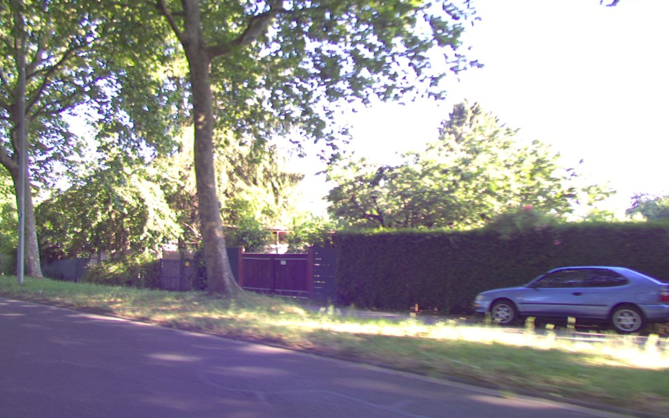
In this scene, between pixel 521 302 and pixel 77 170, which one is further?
pixel 77 170

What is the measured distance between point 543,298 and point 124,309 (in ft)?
29.5

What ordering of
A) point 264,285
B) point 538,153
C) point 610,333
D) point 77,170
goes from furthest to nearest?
point 77,170, point 264,285, point 538,153, point 610,333

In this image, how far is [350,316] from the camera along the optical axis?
12961mm

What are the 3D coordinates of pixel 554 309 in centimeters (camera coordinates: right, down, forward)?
(481, 214, 1117)

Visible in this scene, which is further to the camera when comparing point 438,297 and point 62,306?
point 438,297

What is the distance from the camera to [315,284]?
18.2 m

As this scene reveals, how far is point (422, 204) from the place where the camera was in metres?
16.7

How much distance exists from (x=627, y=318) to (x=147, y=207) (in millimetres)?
18032

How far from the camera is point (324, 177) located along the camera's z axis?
68.5 feet

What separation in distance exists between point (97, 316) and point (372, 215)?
38.9 feet

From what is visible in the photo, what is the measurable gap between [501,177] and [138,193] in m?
14.9

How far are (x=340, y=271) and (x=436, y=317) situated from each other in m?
3.98

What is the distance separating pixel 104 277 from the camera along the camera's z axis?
2465 centimetres

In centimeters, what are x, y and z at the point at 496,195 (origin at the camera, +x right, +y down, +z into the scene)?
(563, -44, 1783)

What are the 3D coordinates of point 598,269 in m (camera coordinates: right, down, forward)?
(5.65, 1.26, 11.00)

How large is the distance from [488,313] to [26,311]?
10.4 m

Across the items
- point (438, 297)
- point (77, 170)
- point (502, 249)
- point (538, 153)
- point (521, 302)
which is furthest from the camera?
point (77, 170)

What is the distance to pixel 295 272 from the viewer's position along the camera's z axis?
18.9m

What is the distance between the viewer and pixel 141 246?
85.3 feet

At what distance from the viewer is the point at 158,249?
25887 millimetres

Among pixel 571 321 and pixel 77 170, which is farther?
pixel 77 170

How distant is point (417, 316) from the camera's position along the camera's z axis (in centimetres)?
1457
